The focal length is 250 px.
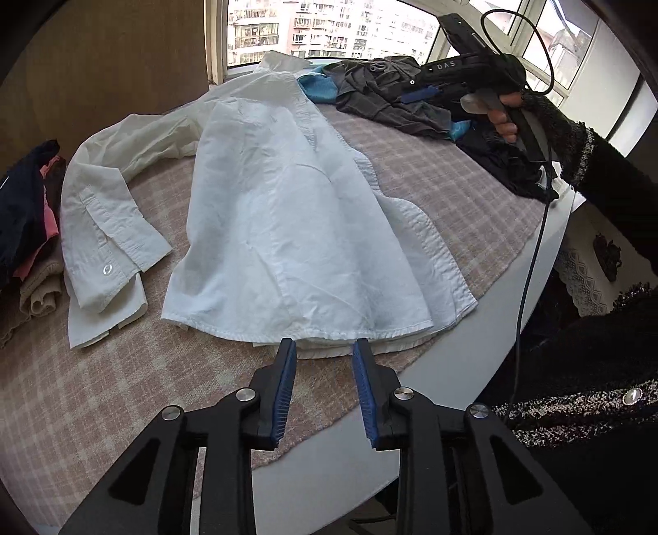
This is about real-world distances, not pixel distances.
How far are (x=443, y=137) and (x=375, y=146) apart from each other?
185 mm

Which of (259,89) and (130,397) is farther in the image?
(259,89)

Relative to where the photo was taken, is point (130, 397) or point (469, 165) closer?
point (130, 397)

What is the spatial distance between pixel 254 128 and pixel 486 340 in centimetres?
38.8

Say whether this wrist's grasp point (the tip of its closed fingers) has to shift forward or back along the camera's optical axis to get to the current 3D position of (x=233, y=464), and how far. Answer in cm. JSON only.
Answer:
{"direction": "back", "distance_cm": 8.3}

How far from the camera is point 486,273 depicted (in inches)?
11.04

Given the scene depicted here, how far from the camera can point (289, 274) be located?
190 mm

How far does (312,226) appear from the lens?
21.2cm

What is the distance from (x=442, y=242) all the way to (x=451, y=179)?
17.7 centimetres

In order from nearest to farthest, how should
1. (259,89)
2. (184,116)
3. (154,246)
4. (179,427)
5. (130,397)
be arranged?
1. (179,427)
2. (130,397)
3. (154,246)
4. (184,116)
5. (259,89)

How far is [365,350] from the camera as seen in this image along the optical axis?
10.6 centimetres

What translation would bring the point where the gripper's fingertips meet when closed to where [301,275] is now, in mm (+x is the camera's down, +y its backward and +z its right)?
(-38, -60, -18)

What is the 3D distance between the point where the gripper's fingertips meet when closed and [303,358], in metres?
0.076

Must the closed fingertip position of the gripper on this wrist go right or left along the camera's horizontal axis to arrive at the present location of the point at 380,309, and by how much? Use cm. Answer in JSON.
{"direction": "right", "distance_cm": 4.8}

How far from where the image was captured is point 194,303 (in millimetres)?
192

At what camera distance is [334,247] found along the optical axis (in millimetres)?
203

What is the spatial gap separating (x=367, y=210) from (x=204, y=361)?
0.220m

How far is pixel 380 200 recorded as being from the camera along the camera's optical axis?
0.909ft

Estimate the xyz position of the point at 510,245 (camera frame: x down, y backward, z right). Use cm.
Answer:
(-5.4, -31.9, 29.3)

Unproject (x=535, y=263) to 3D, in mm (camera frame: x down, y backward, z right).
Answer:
(-27, -314, 352)

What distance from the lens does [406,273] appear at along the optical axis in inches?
9.27

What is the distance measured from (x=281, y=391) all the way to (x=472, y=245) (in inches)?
12.46

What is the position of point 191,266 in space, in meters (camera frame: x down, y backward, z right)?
(-0.012, -0.201, -0.118)

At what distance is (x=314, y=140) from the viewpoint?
31.8 centimetres

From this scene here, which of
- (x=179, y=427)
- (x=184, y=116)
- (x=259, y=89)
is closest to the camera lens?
(x=179, y=427)

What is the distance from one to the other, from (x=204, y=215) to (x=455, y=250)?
292 mm

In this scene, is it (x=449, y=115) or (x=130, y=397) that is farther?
(x=449, y=115)
